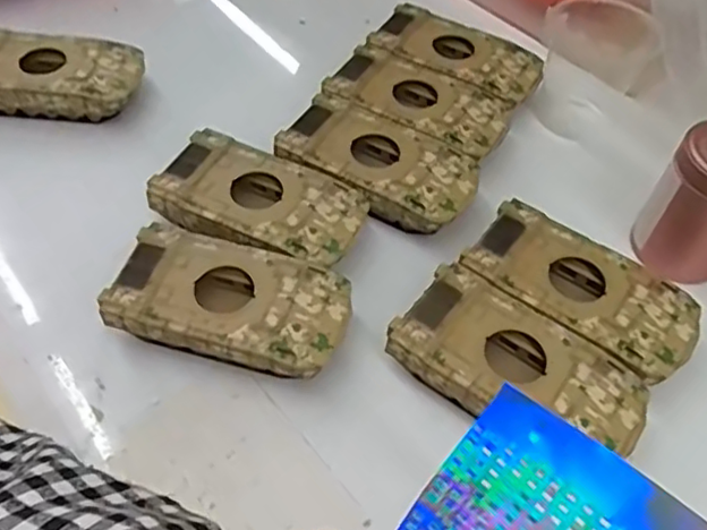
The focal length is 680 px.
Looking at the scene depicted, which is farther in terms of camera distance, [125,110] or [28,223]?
[125,110]

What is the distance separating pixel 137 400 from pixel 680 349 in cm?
22.2

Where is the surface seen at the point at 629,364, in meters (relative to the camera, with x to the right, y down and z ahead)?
(0.110, 0.039, 0.275)

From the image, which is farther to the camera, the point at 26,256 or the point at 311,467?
the point at 26,256

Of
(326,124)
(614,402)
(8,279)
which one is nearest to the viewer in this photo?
(614,402)

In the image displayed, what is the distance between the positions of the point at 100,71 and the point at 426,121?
6.96 inches

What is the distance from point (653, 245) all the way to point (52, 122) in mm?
319

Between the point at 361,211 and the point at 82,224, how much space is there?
138 millimetres

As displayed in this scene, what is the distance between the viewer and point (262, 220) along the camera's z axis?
30.7cm

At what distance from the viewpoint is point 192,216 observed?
1.023 ft

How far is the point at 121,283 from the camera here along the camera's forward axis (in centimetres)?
27.9

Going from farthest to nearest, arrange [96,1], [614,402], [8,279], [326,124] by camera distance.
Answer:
[96,1], [326,124], [8,279], [614,402]

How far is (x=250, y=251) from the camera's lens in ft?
0.966

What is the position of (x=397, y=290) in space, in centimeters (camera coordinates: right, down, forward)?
(2.0, 1.2, 31.4)

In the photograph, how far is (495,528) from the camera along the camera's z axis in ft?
0.508

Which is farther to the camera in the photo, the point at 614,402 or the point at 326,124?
the point at 326,124

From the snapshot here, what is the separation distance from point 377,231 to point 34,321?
160mm

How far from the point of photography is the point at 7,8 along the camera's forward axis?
440mm

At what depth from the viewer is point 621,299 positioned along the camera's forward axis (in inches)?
11.51

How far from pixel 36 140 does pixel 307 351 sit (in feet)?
0.689

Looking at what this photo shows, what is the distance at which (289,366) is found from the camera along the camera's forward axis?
0.874 ft

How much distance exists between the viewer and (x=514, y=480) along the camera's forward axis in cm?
15.6

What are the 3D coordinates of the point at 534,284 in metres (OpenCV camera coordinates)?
(0.077, 0.008, 0.295)
